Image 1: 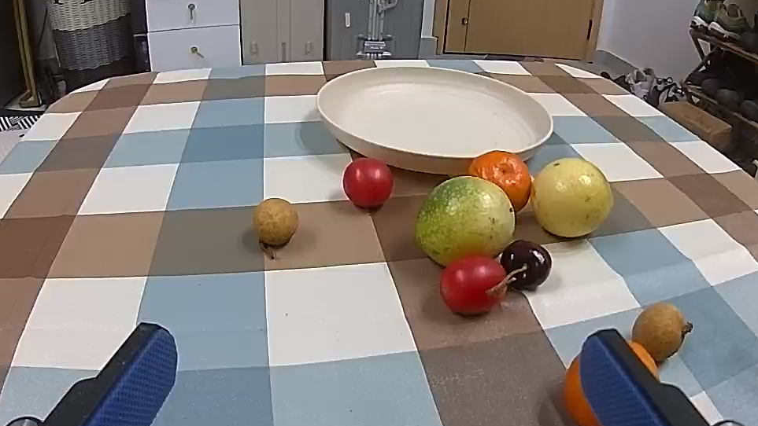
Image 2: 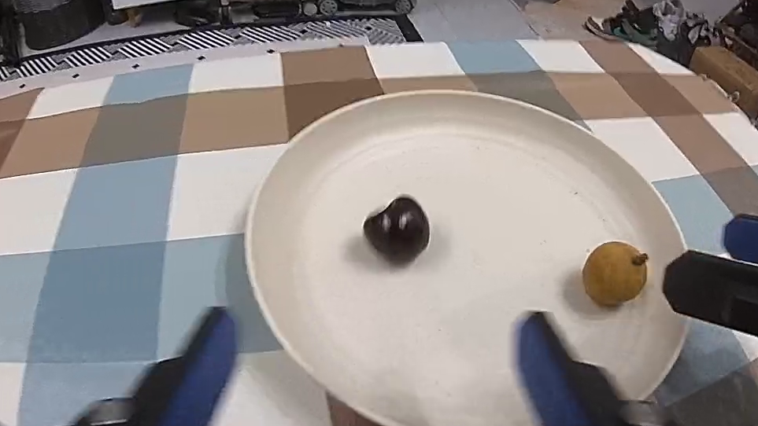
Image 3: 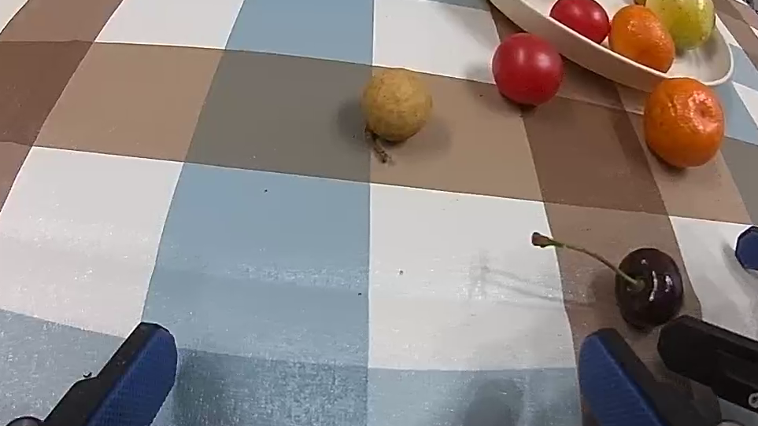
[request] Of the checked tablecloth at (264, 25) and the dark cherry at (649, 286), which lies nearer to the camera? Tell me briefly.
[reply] The dark cherry is nearer the lens.
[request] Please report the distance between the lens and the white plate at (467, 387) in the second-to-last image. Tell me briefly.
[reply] Around 6.6 inches.
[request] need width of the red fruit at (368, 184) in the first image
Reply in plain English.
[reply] The red fruit at (368, 184) in the first image: about 1.2 inches.
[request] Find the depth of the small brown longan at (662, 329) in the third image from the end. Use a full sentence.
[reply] The camera is 7.4 inches from the small brown longan at (662, 329) in the third image from the end.
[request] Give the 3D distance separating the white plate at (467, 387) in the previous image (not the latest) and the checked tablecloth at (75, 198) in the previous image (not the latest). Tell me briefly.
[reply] About 8.6 inches, straight-line.
